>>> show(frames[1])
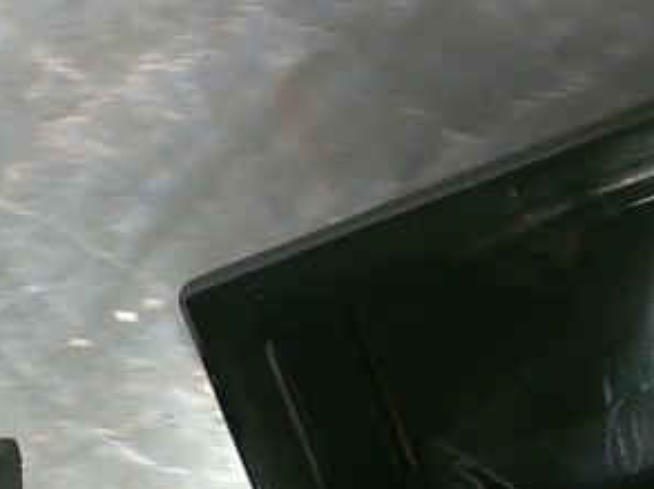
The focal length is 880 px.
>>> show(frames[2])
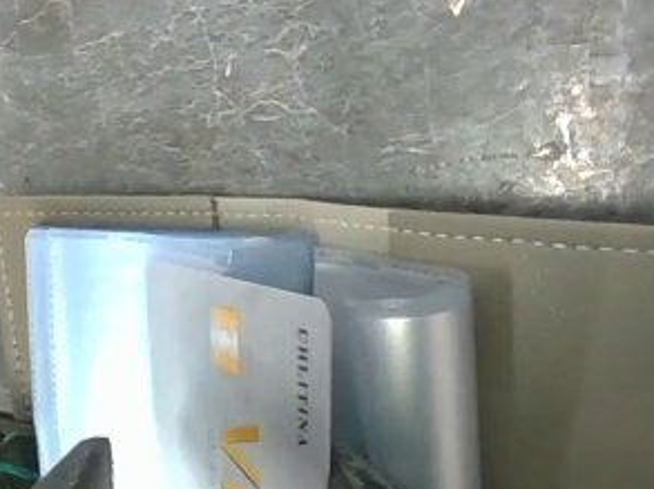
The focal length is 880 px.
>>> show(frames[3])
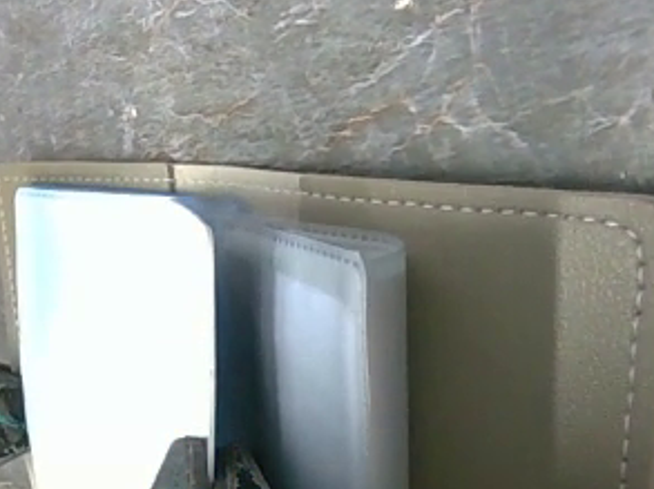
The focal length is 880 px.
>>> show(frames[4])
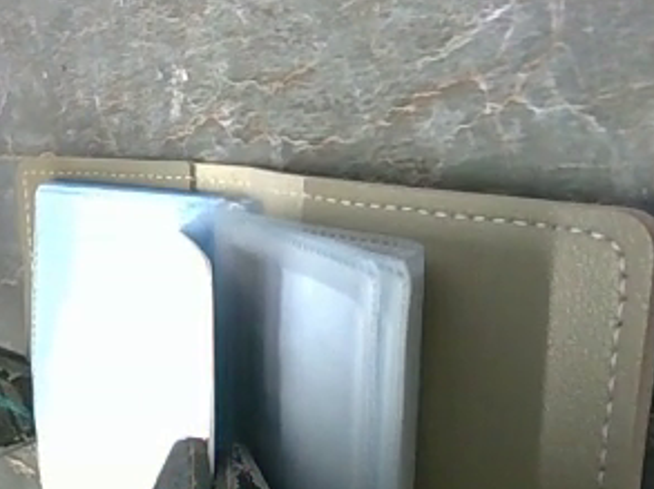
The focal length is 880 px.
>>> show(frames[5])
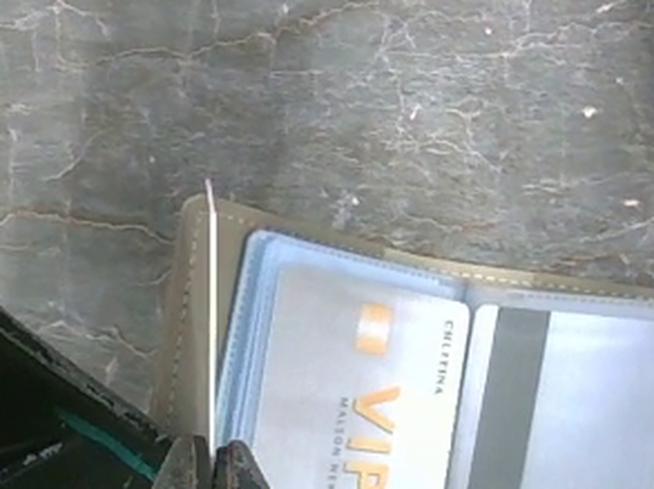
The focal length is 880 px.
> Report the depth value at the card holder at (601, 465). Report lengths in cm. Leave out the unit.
20.0
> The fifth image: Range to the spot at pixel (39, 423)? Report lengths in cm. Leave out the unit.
15.0
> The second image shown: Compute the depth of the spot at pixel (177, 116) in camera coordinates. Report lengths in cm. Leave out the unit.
17.3
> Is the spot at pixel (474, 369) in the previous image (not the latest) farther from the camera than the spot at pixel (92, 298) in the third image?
no
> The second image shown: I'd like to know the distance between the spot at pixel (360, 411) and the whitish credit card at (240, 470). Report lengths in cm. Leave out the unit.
2.6
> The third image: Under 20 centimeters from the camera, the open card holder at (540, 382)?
yes
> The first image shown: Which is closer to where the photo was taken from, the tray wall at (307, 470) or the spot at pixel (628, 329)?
tray wall at (307, 470)
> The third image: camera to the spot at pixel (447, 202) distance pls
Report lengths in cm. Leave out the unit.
12.9
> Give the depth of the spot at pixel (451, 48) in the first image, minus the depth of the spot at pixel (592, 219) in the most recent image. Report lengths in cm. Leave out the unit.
-5.8
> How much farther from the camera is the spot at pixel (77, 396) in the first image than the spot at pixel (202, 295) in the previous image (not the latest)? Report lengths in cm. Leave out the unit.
3.8
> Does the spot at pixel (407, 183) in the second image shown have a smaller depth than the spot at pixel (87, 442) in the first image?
yes
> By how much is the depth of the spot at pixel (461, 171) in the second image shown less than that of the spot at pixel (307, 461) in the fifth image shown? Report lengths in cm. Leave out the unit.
5.3
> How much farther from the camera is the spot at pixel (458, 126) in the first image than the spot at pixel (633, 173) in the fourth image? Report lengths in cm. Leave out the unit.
6.2
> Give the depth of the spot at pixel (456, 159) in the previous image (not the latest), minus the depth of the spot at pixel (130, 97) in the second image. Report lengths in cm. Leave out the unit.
-4.4
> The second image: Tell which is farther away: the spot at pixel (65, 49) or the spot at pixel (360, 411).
spot at pixel (65, 49)
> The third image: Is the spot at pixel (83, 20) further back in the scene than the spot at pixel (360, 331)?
yes
